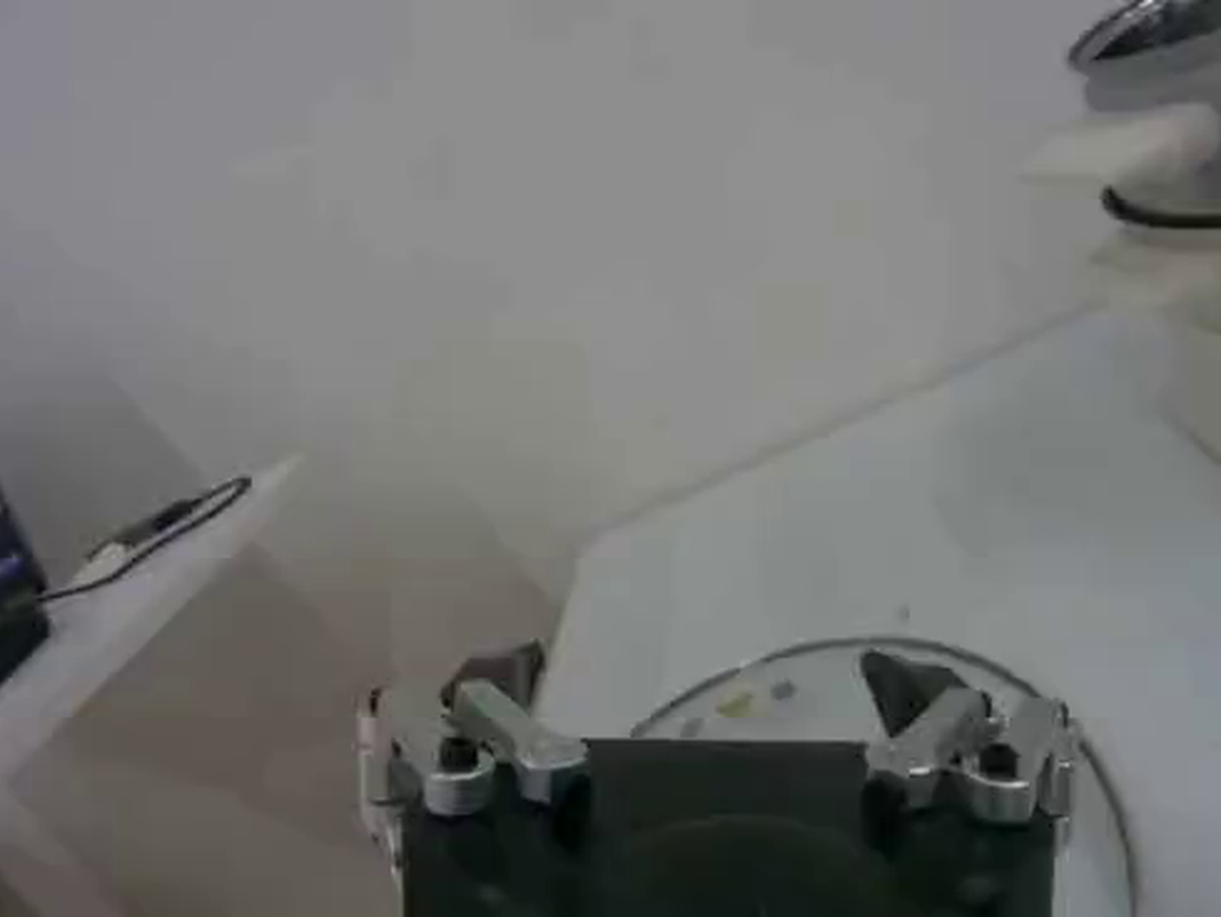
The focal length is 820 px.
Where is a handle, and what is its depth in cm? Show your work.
Location: (1137, 148)
Edges: (1029, 161), (1219, 135)
Size in pixels = sqrt((1219 - 1029)**2 + (161 - 135)**2) = 192 px
Real size ~ 8.3 cm
Distance from the camera = focal length * real size / size in pixels = 820 * 8.3 / 192 = 35.4 cm
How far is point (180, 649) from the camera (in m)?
0.873
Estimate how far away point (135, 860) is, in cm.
102.2
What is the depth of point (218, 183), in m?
0.665
